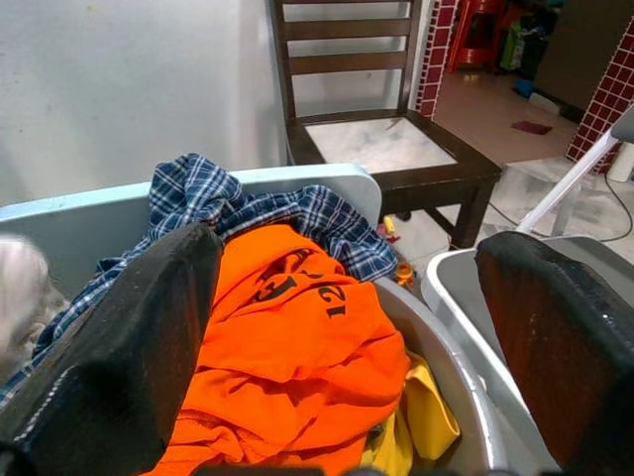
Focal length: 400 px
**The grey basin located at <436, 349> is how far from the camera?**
0.322 m.

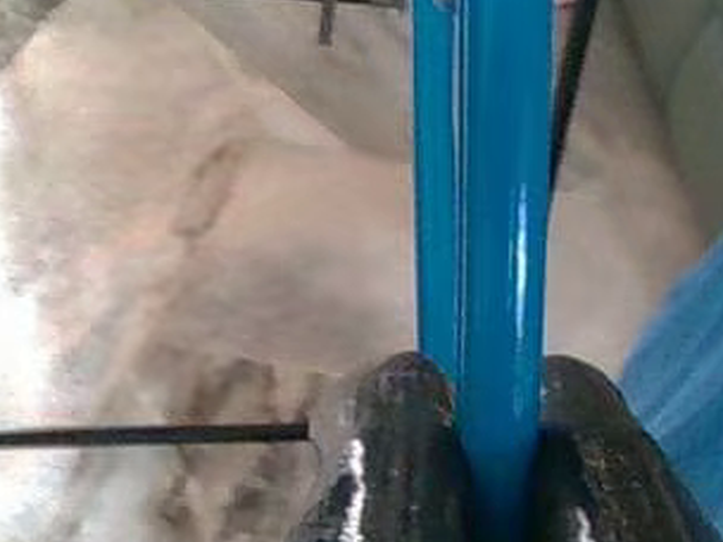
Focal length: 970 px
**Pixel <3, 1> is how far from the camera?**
1.160 m.

